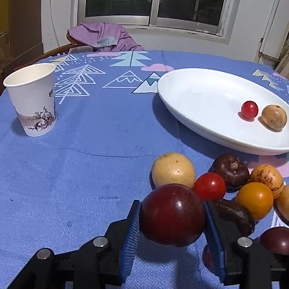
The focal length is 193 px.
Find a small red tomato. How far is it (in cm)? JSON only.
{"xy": [249, 109], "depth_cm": 28.2}
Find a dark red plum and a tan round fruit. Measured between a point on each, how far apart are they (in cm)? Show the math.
Dark red plum: pixel (173, 215), depth ≈ 9.6 cm
Tan round fruit: pixel (274, 118), depth ≈ 27.2 cm
Offset across the image ≈ 18.8 cm
Depth offset = 27.2 − 9.6 = 17.6 cm
Straight-line distance = √(offset across the image² + depth offset²) = √(18.8² + 17.6²) = 25.8 cm
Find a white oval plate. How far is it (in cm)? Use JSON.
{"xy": [206, 99], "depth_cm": 32.6}
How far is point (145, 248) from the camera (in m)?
0.143
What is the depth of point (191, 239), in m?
0.101
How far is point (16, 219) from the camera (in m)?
0.129
